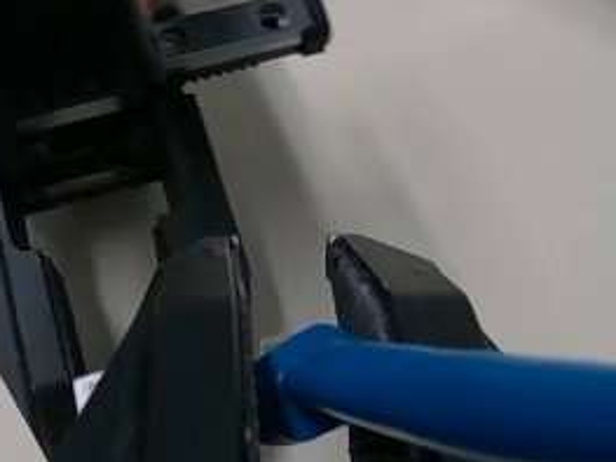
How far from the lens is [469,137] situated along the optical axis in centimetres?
21.8

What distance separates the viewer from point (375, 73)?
0.227 metres

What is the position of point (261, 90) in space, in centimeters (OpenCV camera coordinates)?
(-1.2, -3.4, 22.6)

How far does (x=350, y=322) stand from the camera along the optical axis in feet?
0.283

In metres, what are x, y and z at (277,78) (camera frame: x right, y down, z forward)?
(-0.008, -0.038, 0.227)

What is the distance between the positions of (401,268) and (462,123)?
0.139 metres

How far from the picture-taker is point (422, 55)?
0.754 feet

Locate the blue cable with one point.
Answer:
(577, 423)

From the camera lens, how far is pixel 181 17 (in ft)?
0.579

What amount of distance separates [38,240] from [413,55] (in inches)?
3.97

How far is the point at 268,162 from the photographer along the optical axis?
0.217m

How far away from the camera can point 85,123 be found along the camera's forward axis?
17.0 centimetres

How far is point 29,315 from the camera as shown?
15.5cm

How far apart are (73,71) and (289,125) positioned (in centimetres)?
7.0
